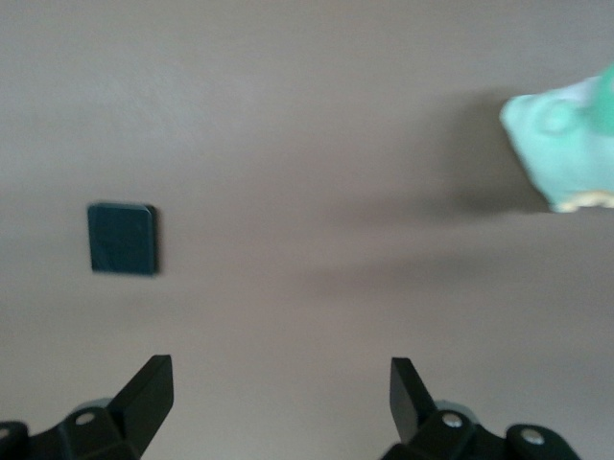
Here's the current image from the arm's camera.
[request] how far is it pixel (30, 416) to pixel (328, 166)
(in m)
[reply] About 0.507 m
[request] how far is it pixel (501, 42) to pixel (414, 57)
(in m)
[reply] About 0.089 m
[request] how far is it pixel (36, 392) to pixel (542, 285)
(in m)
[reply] About 0.647 m
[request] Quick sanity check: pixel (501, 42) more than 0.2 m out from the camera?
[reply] Yes
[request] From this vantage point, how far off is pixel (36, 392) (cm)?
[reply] About 47.7 cm
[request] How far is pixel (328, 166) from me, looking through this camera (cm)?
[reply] About 40.9 cm
